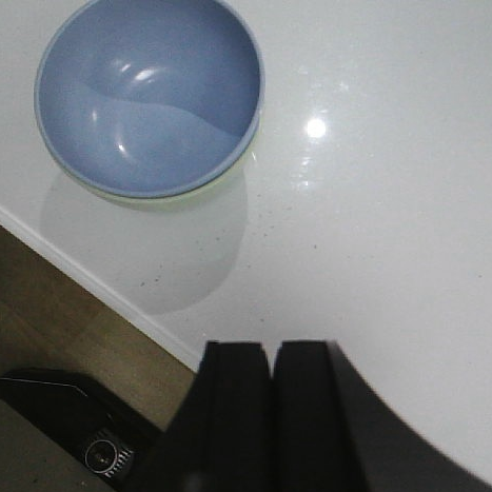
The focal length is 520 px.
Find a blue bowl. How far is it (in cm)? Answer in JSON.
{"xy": [146, 95], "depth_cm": 35.6}
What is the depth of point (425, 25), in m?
0.41
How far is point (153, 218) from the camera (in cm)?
34.8
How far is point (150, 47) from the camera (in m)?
0.34
